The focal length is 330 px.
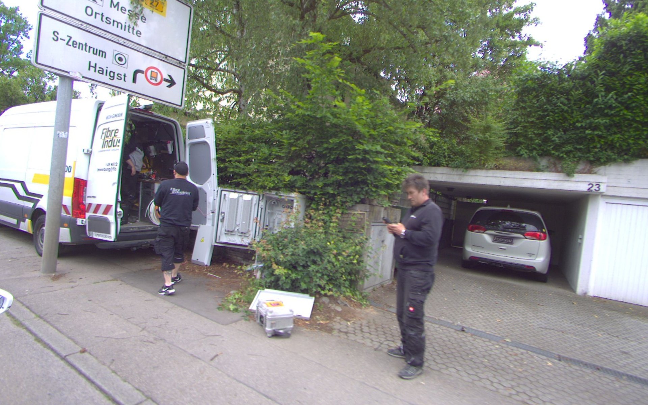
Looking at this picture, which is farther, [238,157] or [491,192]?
[491,192]

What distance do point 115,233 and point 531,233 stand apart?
8.24 metres

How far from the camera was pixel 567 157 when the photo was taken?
7.40m

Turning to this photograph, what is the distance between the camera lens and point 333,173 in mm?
5139

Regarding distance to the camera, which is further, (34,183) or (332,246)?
(34,183)

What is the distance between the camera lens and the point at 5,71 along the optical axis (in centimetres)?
3030

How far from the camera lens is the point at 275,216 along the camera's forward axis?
229 inches

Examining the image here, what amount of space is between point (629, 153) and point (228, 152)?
26.8ft

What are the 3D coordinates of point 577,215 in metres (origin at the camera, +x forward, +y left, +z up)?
(8.82, -6.68, -0.10)

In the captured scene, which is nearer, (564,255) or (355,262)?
(355,262)

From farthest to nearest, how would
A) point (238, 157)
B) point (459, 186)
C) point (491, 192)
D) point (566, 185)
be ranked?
1. point (491, 192)
2. point (459, 186)
3. point (566, 185)
4. point (238, 157)

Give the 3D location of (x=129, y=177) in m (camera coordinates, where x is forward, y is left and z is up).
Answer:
(6.07, 3.58, 0.59)

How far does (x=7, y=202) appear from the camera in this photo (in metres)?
6.17

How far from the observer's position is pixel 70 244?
207 inches

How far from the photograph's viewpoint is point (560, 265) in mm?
11499

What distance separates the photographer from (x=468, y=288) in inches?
266

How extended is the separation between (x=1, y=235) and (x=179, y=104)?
487cm

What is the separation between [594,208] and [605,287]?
5.46 feet

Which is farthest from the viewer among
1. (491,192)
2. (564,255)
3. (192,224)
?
(564,255)

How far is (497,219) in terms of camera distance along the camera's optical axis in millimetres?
8155

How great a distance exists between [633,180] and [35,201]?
37.2 feet

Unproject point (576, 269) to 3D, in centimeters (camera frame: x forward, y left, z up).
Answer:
(786, -593, -132)

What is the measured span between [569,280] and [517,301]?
13.0ft
